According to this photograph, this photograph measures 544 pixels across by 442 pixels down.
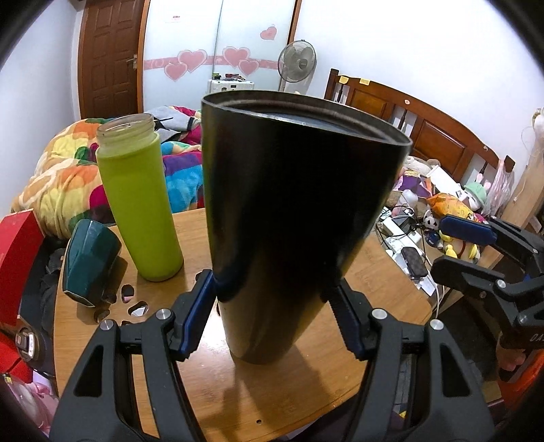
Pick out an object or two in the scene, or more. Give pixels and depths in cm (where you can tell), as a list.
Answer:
- black cup (289, 217): 4.7 cm
- red box (17, 258)
- table (190, 381): 14.1 cm

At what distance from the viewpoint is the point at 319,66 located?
1512 mm

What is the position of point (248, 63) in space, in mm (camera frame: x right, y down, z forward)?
(-243, -1599, 1691)

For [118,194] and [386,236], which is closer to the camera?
[118,194]

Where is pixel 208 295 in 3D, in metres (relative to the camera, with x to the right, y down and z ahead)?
(-0.029, 0.035, 0.089)

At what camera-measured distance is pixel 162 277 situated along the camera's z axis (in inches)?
8.52

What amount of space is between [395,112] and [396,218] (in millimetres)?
877

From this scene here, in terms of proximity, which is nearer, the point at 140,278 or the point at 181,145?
the point at 140,278

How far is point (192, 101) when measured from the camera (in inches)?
68.51

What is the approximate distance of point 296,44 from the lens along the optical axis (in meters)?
1.300

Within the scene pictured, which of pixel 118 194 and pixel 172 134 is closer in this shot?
pixel 118 194

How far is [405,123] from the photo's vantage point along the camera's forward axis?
102.9 cm

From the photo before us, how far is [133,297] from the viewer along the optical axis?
19.4cm

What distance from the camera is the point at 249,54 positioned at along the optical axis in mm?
1625

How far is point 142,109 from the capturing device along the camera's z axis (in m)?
1.536

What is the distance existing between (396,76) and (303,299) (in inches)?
59.53

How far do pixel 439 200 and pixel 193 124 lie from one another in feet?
3.237

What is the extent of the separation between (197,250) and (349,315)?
0.233m
